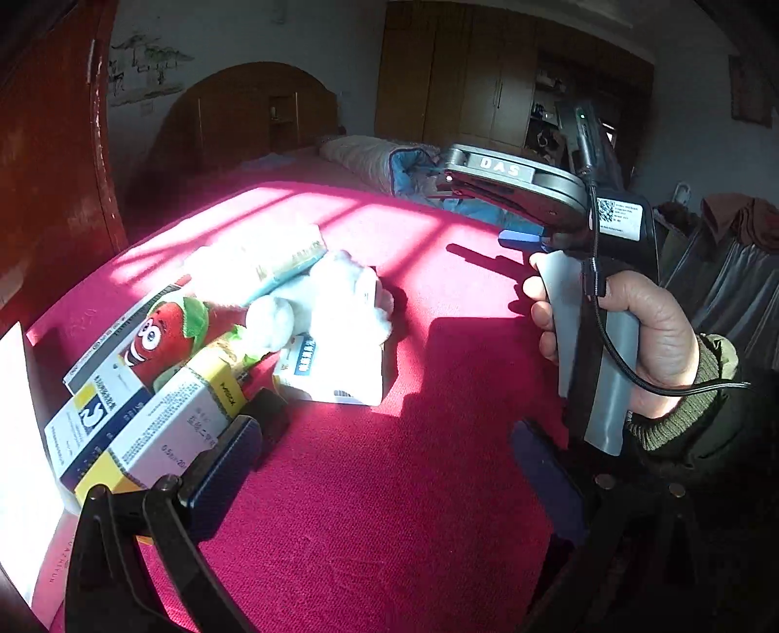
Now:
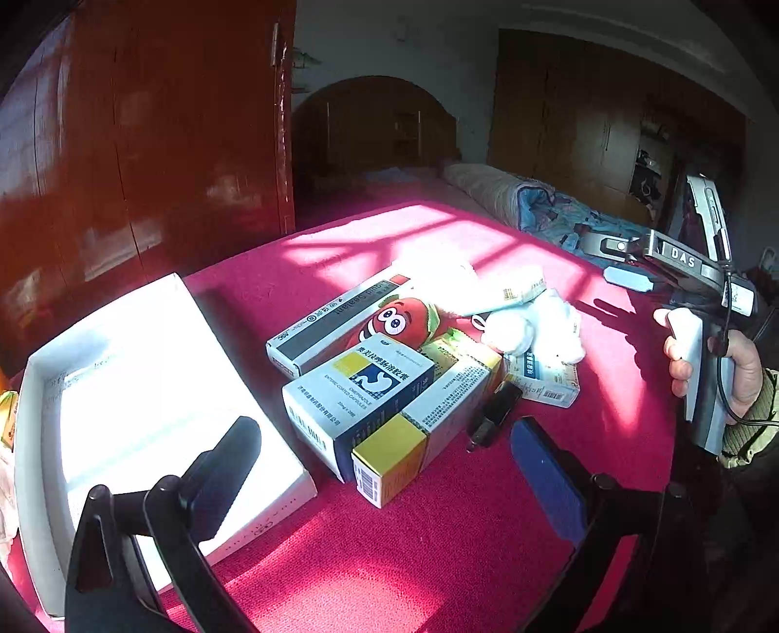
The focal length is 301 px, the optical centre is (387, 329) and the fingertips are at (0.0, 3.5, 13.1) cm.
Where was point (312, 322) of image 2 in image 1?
[96, 349]
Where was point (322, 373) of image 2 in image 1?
[66, 410]
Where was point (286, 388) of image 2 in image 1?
[46, 429]
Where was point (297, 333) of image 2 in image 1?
[84, 365]
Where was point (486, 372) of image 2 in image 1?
[200, 387]
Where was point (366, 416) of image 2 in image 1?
[78, 454]
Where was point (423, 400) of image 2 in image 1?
[127, 432]
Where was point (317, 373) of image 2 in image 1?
[64, 411]
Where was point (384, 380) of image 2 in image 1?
[98, 411]
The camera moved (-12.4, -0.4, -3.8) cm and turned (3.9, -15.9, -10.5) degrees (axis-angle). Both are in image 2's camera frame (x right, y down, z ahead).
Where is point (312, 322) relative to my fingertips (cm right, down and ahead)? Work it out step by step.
In image 1: (96, 349)
Lens distortion: too large to triangulate
Estimated depth ≈ 25.7 cm
Right of the camera = (x - centre x) × depth / focal length = (312 - 387) × 25.7 / 301 = -6.4 cm
Down from the camera = (y - centre y) × depth / focal length = (322 - 329) × 25.7 / 301 = -0.6 cm
From the fingertips = (right, down, depth) - fingertips = (-6.4, -0.6, 25.7) - (0.0, 3.5, 13.1) = (-6.4, -4.1, 12.6) cm
If I closed now, would that point be between the fingertips? no
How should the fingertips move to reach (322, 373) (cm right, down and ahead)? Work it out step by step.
In image 1: (66, 410)
Lens distortion: too large to triangulate
Estimated depth ≈ 17.4 cm
Right of the camera = (x - centre x) × depth / focal length = (322 - 387) × 17.4 / 301 = -3.8 cm
Down from the camera = (y - centre y) × depth / focal length = (373 - 329) × 17.4 / 301 = 2.5 cm
From the fingertips = (right, down, depth) - fingertips = (-3.8, 2.5, 17.4) - (0.0, 3.5, 13.1) = (-3.8, -1.0, 4.3) cm
If I closed now, would that point be between the fingertips? no
